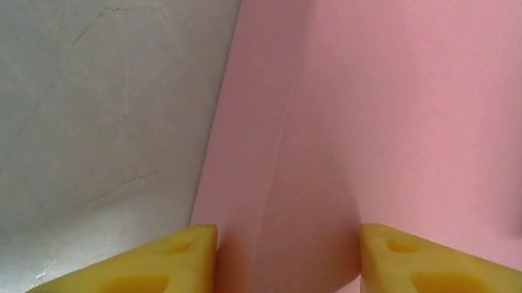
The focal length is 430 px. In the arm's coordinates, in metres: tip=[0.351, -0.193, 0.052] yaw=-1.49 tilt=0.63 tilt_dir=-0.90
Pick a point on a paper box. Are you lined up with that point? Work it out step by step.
Paper box: pixel (429, 84)
Going straight down, the gripper lands at: (287, 249)
Offset right in the image: about 0.033 m
Offset up in the image: about 0.034 m
Image right, in the arm's axes = (cos(yaw), sin(yaw)) = (cos(-1.49), sin(-1.49)) = (0.081, -0.997)
Image up, in the arm's axes = (-sin(yaw), cos(yaw)) = (0.997, 0.081)
Move = offset right * image right + offset up * image up = 0.033 * (0.081, -0.997) + 0.034 * (0.997, 0.081) = (0.037, -0.030) m
Target = tip + move = (0.351, -0.193) + (0.037, -0.030) = (0.388, -0.223) m
Distance to move = sqrt(0.037^2 + (-0.030)^2) = 0.048 m
Lined up (within 0.02 m)? 0.048 >= 0.02, so no
